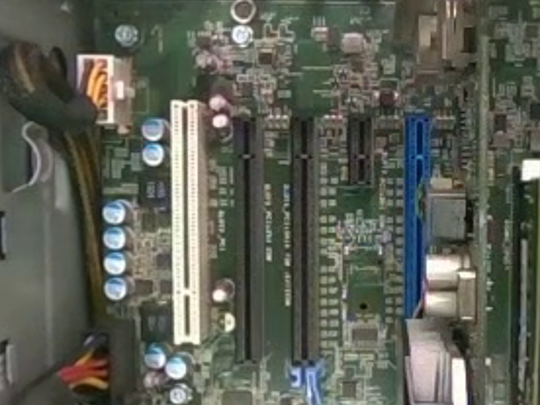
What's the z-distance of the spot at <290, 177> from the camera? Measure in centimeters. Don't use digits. Twenty-eight centimetres.
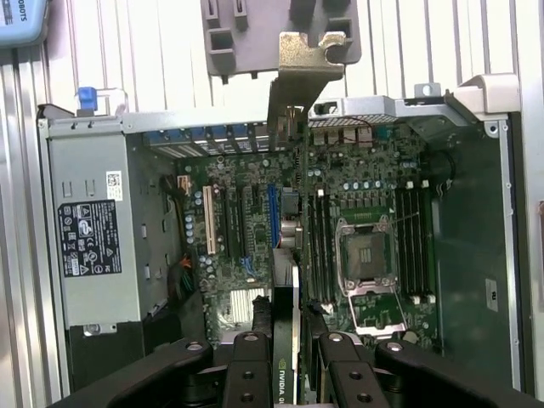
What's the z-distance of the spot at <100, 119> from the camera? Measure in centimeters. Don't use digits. Twenty-eight centimetres.
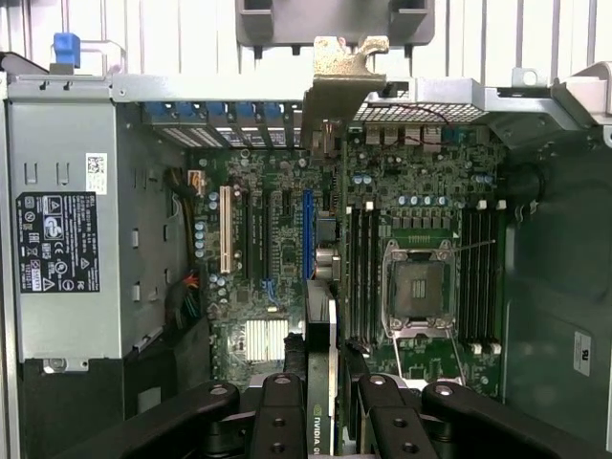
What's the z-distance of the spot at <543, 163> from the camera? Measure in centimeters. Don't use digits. Thirty-three centimetres.
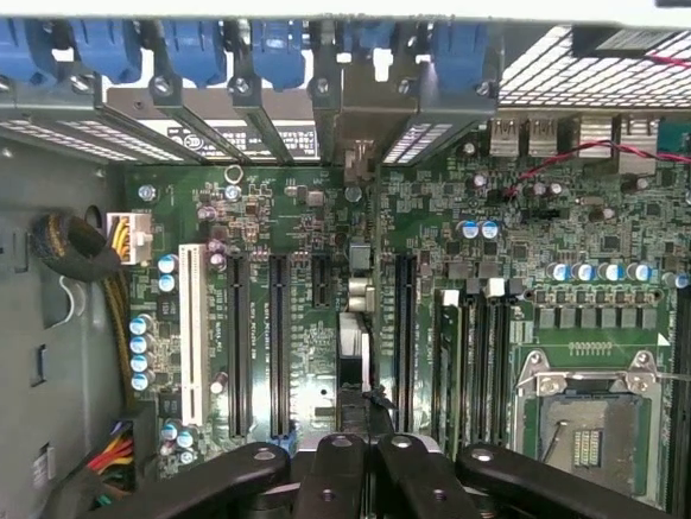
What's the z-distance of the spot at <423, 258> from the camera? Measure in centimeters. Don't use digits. Twenty-three centimetres.
